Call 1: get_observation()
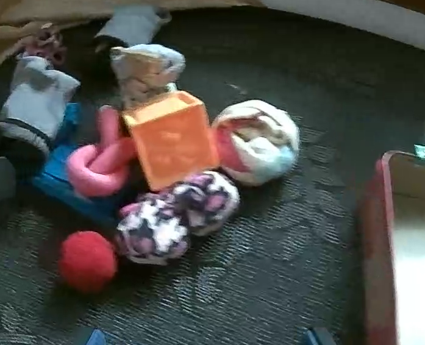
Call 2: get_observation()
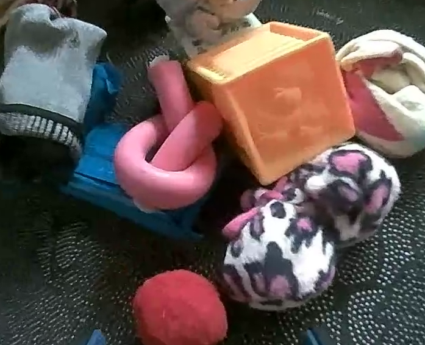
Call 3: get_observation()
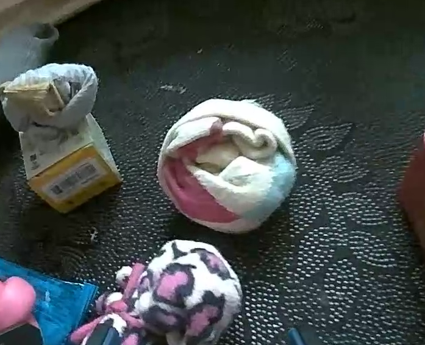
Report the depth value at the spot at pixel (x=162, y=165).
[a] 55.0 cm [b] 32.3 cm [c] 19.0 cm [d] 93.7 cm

c

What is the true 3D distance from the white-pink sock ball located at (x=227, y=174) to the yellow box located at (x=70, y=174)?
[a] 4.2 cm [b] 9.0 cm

b

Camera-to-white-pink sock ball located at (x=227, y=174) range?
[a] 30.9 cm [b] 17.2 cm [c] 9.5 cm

b

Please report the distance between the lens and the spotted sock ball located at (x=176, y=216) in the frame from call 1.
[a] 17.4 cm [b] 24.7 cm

b

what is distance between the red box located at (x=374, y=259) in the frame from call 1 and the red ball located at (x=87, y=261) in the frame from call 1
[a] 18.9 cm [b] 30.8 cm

a

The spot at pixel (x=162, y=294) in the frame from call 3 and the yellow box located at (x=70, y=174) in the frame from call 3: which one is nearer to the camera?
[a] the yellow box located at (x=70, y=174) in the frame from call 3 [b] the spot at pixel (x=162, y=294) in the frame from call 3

b

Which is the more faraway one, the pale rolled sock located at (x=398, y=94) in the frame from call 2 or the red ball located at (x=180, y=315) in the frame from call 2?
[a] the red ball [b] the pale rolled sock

b

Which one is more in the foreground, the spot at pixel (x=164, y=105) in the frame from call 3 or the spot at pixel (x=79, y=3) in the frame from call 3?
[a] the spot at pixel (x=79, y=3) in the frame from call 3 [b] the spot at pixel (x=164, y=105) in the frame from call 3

b

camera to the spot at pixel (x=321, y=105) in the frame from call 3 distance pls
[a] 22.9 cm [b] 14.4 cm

a

